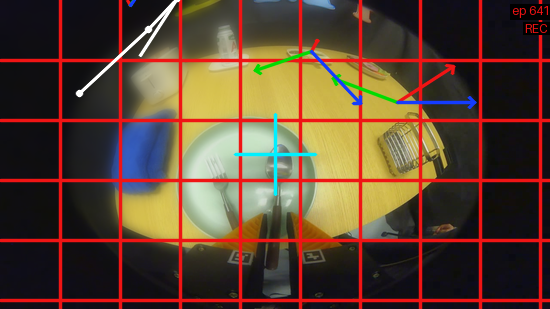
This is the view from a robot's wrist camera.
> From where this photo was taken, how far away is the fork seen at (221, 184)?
17.9 centimetres
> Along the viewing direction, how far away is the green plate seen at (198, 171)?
18.3 centimetres
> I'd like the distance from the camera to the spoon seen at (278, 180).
18.3 centimetres
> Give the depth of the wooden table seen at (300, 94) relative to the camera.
27.6 centimetres
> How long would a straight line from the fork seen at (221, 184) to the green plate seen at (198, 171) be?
4.4 centimetres
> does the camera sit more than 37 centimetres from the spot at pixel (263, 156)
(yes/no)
No
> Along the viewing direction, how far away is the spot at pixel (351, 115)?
25.9 centimetres
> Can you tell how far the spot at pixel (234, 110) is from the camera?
24.8 centimetres
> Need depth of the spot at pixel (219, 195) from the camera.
17.6 centimetres
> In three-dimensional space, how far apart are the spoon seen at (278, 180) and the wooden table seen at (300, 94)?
22.3 centimetres
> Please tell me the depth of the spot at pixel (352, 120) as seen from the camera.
25.3 centimetres
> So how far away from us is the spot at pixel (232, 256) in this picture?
6.2 centimetres
